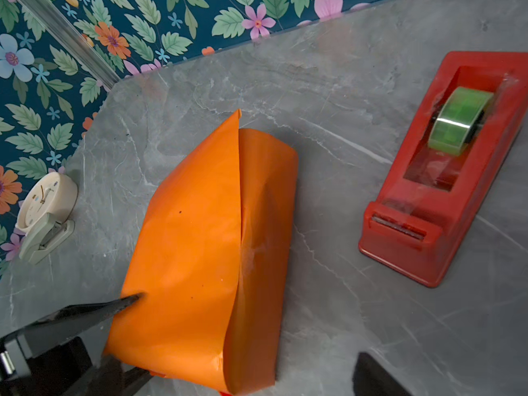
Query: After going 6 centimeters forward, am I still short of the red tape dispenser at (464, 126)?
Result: Yes
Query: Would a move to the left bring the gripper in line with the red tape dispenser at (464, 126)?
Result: No
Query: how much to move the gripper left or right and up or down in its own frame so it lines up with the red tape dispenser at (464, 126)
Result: Right: 14.8 centimeters / up: 5.7 centimeters
